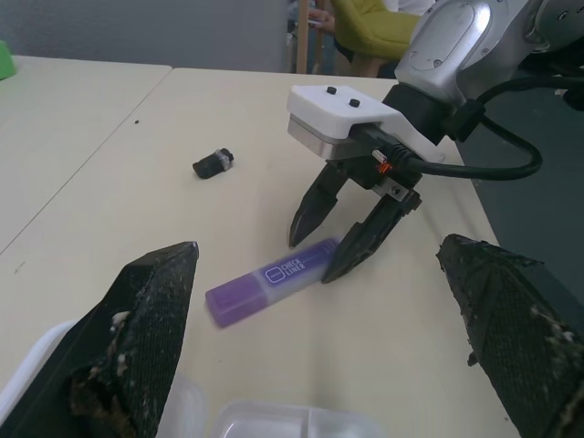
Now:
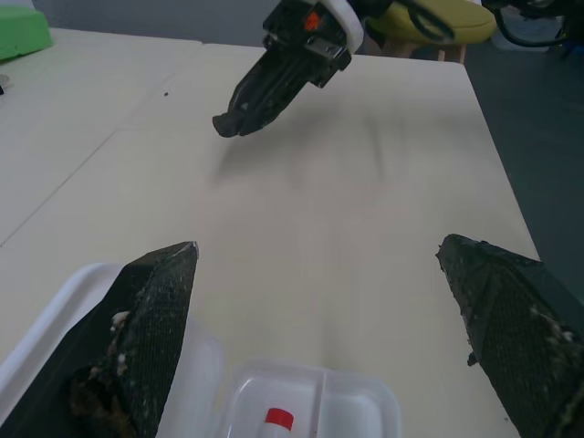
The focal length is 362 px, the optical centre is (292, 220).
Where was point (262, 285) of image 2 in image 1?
[243, 321]
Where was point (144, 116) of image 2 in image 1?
[115, 146]
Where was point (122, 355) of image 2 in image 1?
on the gripper
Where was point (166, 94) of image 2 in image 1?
[136, 122]
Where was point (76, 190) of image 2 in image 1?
[45, 228]
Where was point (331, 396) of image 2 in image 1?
[319, 435]
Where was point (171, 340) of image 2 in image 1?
on the gripper
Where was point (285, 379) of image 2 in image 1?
[270, 420]
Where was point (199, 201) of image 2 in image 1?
[175, 234]
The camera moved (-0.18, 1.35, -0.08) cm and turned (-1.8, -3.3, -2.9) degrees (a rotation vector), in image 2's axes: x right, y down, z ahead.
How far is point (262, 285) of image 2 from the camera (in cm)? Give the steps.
Match in image 1: (243, 321)
Lens distortion: small
Without the rotation = (243, 321) rotated by (1.8, 3.3, 2.9) degrees = (260, 306)
Parallax in y = 306 - 285 = 21 px
Pixels from centre = 306 - 220 = 86 px
Depth = (focal length * move down - pixels from centre * move ahead) / parallax = (362 * 1.35 - 86 * (-0.08)) / 21 = (488.7 - (-6.88)) / 21 = 495.58 / 21 = 23.6 cm
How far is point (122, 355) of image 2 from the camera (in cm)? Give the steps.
Match in image 1: it moves with the camera, so can't triangulate
Depth by eye: about 5.9 cm
